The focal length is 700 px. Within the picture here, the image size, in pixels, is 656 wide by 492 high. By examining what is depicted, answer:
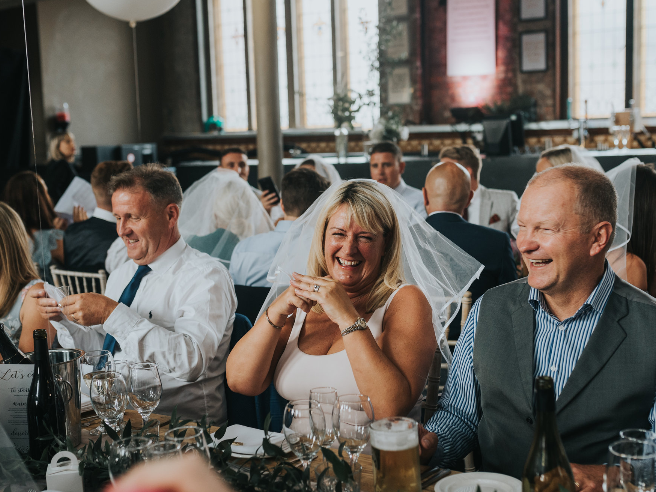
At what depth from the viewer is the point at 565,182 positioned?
71.6 inches

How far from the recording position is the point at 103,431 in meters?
1.77

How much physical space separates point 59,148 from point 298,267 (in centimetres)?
649

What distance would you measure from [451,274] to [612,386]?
103 centimetres

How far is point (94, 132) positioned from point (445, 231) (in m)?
8.95

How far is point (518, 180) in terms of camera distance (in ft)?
23.0

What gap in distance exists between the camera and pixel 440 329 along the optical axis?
8.00 ft

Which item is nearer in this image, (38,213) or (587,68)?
(38,213)

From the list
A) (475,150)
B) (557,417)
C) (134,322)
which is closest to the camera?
(557,417)

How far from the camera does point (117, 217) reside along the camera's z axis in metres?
2.64

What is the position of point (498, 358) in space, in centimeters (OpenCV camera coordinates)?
(46, 30, 184)

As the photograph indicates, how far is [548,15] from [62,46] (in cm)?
720

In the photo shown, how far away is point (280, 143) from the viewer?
26.1ft

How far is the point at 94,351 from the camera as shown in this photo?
106 inches

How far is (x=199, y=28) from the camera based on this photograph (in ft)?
41.7

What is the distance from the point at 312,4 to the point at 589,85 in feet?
15.7

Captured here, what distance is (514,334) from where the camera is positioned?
1857mm

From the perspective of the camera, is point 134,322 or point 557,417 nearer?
point 557,417

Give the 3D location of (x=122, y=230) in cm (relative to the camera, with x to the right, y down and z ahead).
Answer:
(-76, -6, 260)

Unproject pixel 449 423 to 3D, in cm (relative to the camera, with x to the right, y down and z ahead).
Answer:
(34, 49, 192)

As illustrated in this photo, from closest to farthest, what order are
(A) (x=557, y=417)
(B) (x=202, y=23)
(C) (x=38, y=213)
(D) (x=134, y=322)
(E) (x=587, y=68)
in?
(A) (x=557, y=417) < (D) (x=134, y=322) < (C) (x=38, y=213) < (E) (x=587, y=68) < (B) (x=202, y=23)

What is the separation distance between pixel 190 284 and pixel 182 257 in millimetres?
145
